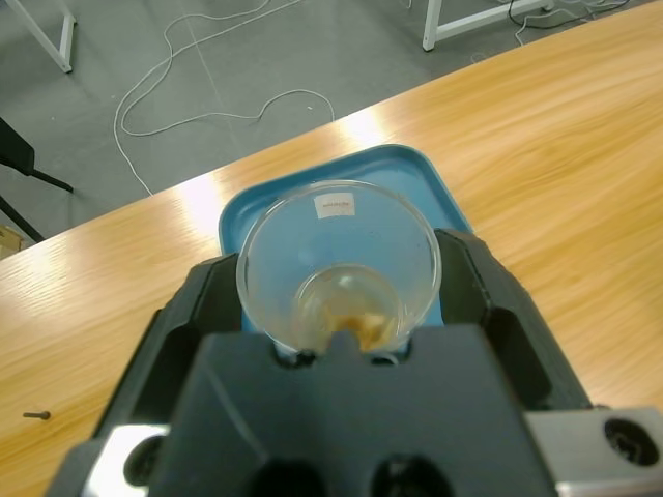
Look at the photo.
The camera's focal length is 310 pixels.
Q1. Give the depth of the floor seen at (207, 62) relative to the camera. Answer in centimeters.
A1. 168.9

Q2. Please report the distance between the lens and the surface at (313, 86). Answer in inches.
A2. 58.8

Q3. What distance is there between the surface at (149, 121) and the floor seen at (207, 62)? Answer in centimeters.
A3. 48.9

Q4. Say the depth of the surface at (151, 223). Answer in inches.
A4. 10.1

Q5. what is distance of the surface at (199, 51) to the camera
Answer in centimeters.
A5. 174.5

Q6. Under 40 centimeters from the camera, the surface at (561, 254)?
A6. Yes.

